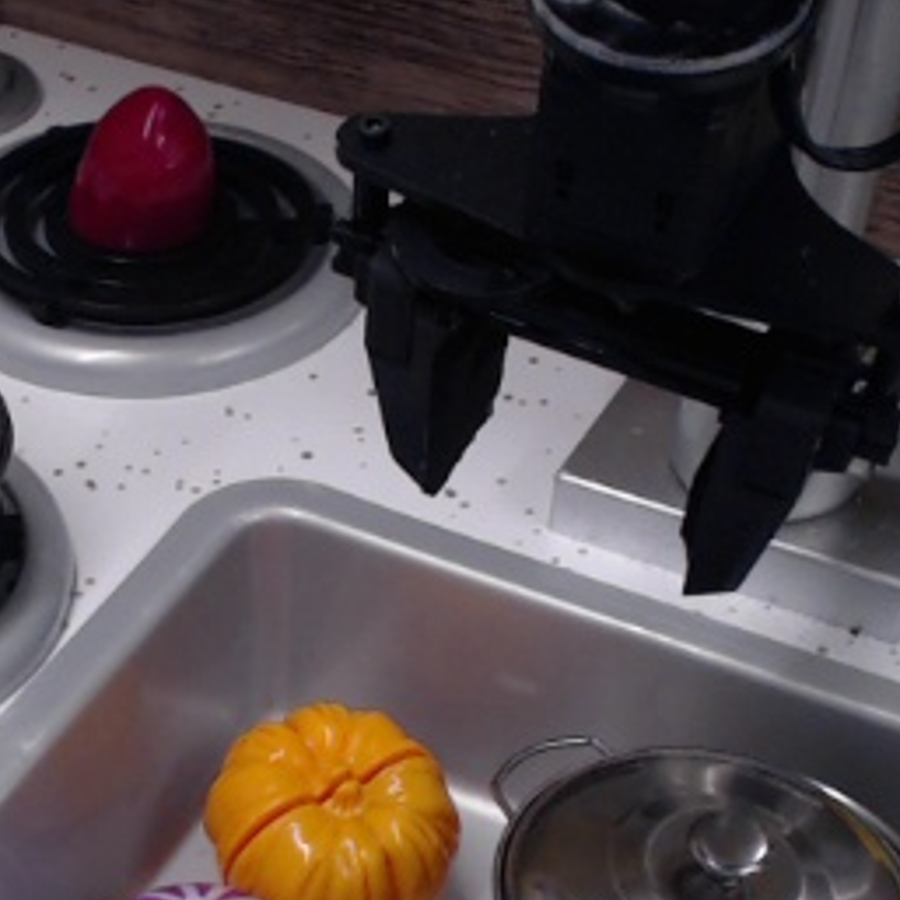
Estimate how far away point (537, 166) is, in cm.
32.8
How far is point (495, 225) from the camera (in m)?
0.342
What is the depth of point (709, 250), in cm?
33.2
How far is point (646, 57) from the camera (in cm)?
29.3
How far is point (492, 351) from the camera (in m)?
0.394
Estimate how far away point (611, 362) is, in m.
0.358
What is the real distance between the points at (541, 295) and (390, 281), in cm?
2.5
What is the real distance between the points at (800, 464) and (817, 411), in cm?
1.0
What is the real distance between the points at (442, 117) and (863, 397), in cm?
8.4
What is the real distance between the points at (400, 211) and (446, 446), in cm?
5.0
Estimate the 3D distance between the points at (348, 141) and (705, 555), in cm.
9.3
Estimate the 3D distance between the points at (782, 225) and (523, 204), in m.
0.041
